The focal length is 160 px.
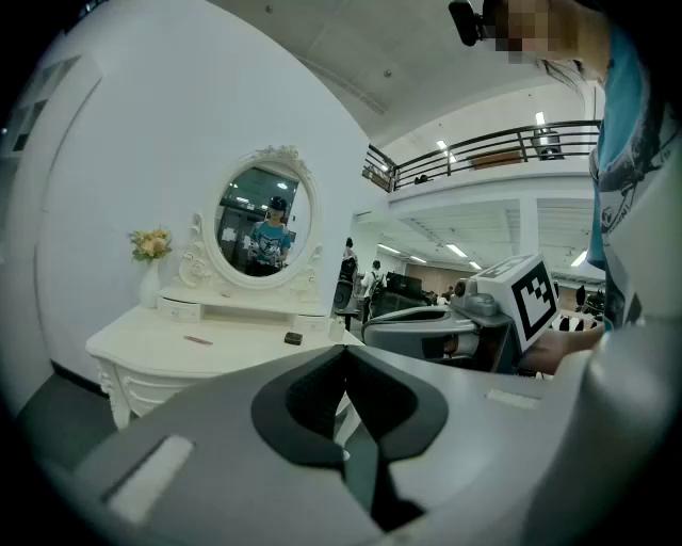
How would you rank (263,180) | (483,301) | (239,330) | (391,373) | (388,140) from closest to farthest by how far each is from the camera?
(391,373) < (483,301) < (239,330) < (263,180) < (388,140)

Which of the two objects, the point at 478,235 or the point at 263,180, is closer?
the point at 263,180

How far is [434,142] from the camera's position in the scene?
3.427 metres

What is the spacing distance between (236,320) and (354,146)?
1.187m

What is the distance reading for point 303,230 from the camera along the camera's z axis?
32.08 inches

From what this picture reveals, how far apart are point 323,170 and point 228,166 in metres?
0.470

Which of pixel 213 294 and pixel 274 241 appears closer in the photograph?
pixel 213 294

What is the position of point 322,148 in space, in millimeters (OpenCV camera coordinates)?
(-109, -668, 759)

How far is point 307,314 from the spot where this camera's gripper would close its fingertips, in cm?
62.5

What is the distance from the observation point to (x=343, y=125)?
0.819 m

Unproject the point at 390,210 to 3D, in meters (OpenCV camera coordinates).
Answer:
(0.983, -1.215, 3.090)

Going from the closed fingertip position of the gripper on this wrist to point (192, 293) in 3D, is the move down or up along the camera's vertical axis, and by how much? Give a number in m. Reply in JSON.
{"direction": "down", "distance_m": 0.042}

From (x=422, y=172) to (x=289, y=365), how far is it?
367.1cm

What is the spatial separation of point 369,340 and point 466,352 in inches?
3.61

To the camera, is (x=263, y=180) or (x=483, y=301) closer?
(x=483, y=301)

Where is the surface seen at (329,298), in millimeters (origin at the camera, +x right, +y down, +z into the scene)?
(-73, 164, 935)

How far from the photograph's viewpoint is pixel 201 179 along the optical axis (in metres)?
0.507

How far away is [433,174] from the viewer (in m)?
2.535

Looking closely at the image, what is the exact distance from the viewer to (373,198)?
315.3 centimetres

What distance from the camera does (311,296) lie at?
2.759 feet

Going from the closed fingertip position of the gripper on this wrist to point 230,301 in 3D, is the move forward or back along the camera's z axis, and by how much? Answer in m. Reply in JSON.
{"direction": "forward", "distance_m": 0.467}

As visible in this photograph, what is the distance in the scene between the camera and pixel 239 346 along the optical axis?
44.5 centimetres

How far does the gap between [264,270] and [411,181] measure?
3419mm

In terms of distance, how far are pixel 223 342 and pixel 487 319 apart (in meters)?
0.636

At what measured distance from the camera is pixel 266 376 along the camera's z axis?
64 millimetres

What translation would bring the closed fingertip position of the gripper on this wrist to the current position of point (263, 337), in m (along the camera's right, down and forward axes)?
(-0.305, 0.202, 0.439)

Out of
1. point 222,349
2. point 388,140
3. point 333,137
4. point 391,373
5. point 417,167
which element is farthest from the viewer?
point 388,140
